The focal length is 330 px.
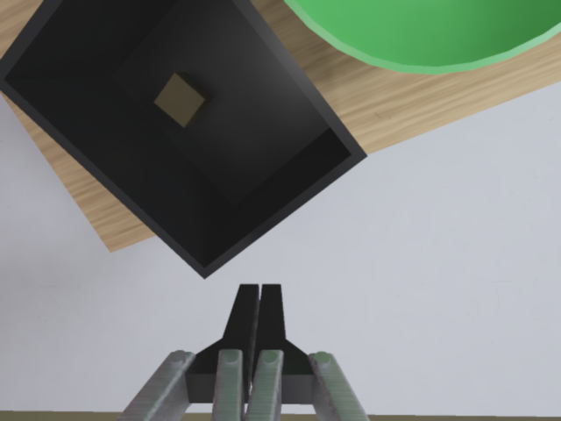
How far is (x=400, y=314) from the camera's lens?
0.257 metres

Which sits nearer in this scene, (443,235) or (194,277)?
(443,235)

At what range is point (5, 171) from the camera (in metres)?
0.225

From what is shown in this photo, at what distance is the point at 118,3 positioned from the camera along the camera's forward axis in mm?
139

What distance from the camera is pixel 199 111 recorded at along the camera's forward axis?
191mm

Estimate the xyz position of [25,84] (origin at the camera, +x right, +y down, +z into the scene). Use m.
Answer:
(-0.102, -0.051, 0.132)

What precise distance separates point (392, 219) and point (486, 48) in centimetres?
11.4

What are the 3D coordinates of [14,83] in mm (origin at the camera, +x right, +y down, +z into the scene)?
(-103, -49, 127)

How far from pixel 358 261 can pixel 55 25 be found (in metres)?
0.212

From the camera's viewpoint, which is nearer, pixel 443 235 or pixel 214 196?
pixel 214 196

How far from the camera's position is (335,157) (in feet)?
0.467

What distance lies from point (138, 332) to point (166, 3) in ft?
0.798

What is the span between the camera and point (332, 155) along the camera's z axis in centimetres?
14.7

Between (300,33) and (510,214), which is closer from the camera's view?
(300,33)

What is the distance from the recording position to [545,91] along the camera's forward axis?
19.1 centimetres

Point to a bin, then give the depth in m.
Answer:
(163, 164), 0.181 m

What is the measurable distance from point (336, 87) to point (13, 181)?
22.7 centimetres

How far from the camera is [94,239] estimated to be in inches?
9.56
